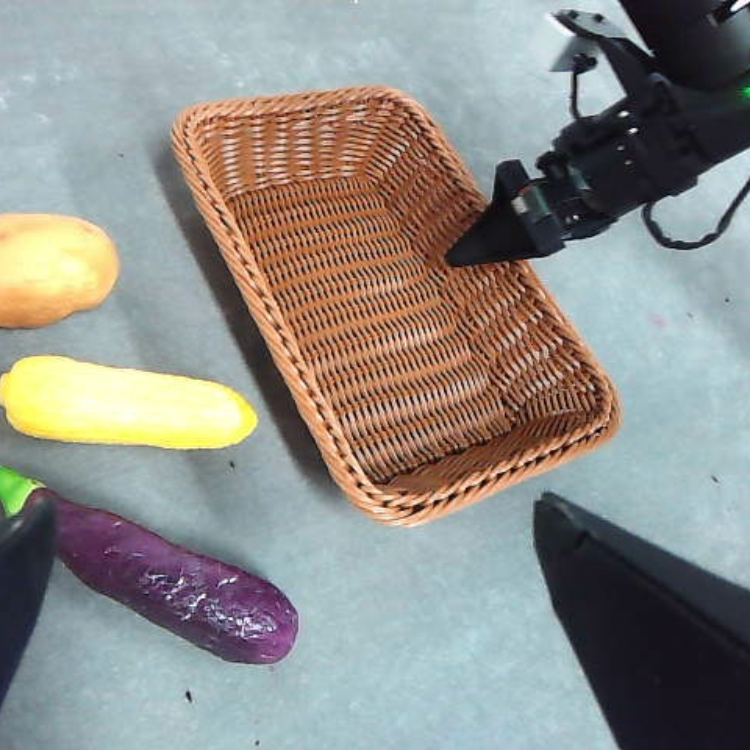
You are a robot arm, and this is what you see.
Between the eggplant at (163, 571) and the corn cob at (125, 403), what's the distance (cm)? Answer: 8.9 centimeters
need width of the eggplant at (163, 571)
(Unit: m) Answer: 0.035 meters
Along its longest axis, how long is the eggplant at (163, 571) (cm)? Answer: 15.5 centimeters
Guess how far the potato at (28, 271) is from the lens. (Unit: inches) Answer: 14.8 inches
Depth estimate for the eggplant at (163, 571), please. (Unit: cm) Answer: 33.2 centimeters
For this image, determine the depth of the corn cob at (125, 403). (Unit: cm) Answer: 36.8 centimeters
